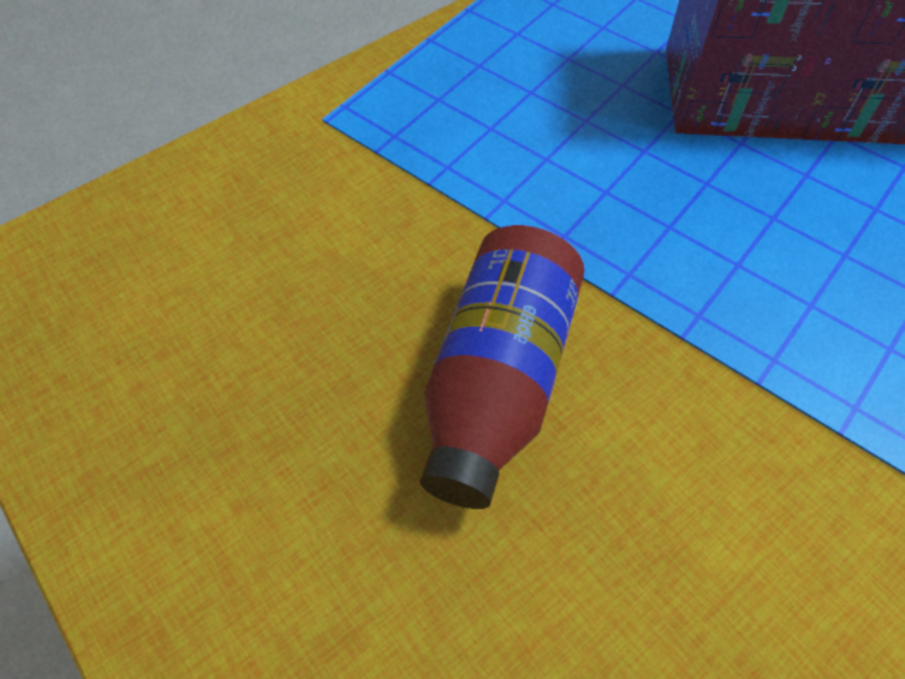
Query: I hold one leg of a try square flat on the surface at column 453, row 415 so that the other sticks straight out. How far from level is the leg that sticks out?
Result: Approximately 52 degrees.
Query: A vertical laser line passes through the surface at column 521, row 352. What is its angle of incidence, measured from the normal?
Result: Approximately 24 degrees.
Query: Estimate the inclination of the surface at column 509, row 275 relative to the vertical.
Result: Approximately 81 degrees.
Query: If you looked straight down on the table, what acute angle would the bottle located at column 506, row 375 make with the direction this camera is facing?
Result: Approximately 19 degrees.
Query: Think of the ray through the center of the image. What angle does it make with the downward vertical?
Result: Approximately 32 degrees.
